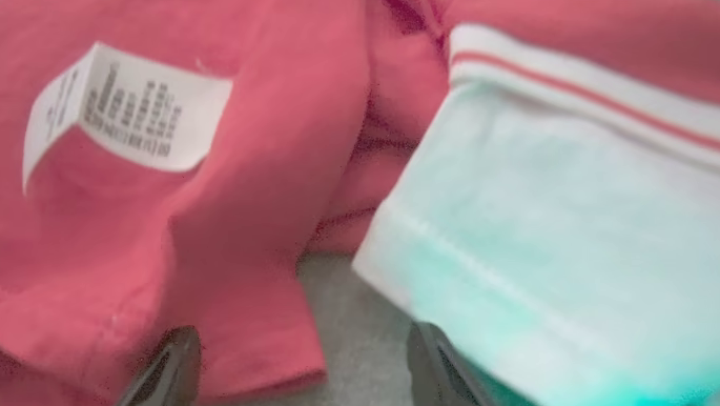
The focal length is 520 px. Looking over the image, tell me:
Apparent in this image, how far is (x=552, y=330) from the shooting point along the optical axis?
0.10m

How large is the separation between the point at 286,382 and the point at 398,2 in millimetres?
106

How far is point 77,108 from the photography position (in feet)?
0.37

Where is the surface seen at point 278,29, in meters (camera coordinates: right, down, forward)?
(-0.020, -0.040, 0.131)

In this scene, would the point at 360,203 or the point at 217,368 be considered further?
the point at 360,203

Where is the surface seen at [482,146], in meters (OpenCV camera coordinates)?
(0.026, -0.011, 0.118)

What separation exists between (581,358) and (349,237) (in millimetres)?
61

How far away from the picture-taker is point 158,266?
97 mm

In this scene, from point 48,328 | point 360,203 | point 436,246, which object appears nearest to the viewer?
point 48,328

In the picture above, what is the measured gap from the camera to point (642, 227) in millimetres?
105

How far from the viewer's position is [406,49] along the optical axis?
142 millimetres

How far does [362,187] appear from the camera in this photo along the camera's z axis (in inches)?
5.30

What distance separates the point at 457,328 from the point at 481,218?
0.02 meters

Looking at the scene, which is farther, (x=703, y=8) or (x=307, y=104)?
(x=703, y=8)

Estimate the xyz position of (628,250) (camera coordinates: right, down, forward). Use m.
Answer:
(0.050, 0.009, 0.103)

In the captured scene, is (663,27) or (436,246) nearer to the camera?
(436,246)

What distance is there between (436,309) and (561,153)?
41 millimetres

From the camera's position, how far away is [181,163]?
0.12 metres

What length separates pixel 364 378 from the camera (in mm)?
108

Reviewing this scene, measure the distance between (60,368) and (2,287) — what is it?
5.0cm

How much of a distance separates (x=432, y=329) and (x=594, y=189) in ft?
0.14

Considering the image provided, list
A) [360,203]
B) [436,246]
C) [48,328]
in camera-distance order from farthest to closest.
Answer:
1. [360,203]
2. [436,246]
3. [48,328]

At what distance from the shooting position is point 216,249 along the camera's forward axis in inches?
4.25
